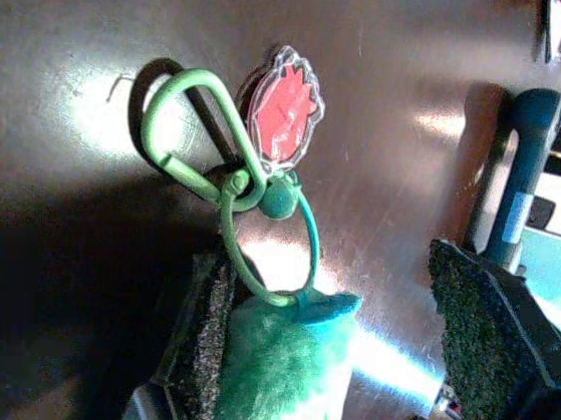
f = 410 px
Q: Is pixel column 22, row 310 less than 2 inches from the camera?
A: no
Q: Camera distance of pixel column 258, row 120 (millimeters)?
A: 99
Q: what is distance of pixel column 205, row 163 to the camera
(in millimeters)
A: 95
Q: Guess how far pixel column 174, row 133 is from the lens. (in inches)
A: 3.4
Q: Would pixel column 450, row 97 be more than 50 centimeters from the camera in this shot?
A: no
